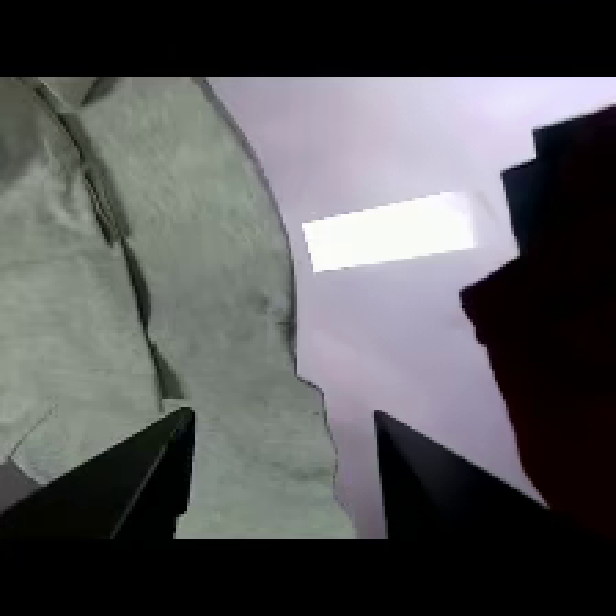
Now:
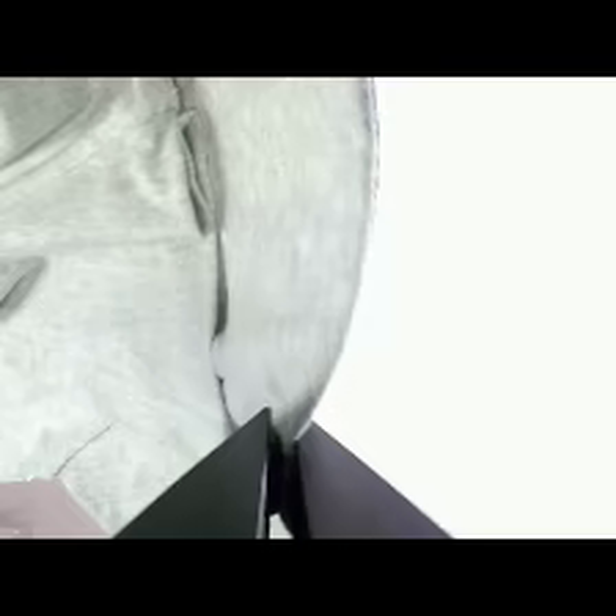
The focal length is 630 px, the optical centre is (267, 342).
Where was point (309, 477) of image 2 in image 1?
on the gripper
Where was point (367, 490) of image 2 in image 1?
on the gripper
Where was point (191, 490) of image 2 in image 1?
on the gripper
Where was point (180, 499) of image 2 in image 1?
on the gripper
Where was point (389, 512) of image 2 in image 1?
on the gripper
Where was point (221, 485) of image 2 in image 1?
on the gripper
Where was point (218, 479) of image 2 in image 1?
on the gripper
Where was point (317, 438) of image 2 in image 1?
on the gripper
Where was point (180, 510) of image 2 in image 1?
on the gripper
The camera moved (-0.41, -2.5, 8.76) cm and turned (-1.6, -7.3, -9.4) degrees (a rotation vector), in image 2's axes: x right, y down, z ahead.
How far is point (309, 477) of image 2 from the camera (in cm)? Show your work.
Same point in image 1: it moves with the camera, so can't triangulate
Depth ≈ 12.4 cm
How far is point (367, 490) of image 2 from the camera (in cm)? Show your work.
Same point in image 1: it moves with the camera, so can't triangulate
Depth ≈ 11.5 cm
